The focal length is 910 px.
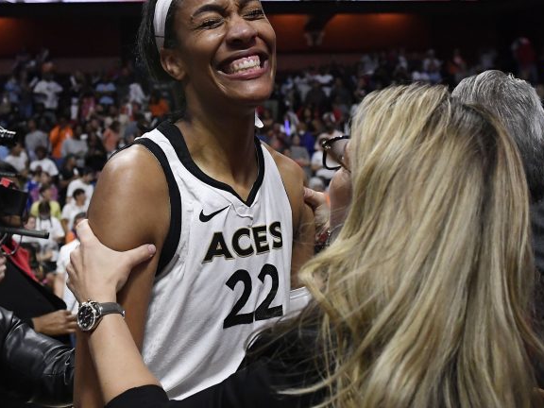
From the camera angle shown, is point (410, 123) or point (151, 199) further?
point (151, 199)

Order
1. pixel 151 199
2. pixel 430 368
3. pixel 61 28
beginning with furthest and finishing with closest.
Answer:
pixel 61 28 → pixel 151 199 → pixel 430 368

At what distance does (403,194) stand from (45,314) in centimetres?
258

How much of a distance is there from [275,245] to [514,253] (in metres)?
0.96

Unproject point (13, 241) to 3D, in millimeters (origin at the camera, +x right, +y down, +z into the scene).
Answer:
(-1206, 174, 4282)

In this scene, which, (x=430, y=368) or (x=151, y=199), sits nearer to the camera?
(x=430, y=368)

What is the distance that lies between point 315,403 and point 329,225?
2.69 ft

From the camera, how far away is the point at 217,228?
7.37 ft

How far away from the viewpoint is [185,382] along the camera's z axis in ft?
7.44

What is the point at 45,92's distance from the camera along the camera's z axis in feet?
62.8

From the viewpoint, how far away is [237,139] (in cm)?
243

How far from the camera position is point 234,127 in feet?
7.93

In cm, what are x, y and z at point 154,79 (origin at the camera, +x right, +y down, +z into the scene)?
(-33, -35, 260)

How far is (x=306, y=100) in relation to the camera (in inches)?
751

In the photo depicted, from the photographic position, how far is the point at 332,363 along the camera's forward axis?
1.49 metres

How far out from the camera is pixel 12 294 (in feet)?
12.6

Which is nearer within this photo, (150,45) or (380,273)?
(380,273)

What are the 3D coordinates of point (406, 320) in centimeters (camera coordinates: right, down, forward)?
(22, 19, 146)

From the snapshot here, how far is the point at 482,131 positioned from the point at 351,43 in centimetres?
2274

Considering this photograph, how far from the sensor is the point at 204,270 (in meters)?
2.22

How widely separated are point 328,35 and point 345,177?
21.9 meters

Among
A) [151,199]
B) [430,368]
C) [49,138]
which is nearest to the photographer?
[430,368]

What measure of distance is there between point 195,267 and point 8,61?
20295mm
